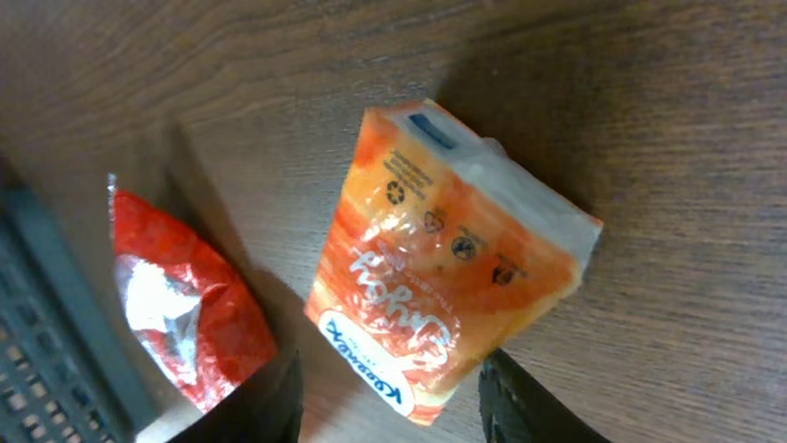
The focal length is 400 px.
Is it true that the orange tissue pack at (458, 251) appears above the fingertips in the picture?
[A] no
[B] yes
B
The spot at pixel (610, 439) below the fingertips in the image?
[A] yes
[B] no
A
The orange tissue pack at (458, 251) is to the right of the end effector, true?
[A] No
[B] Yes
B
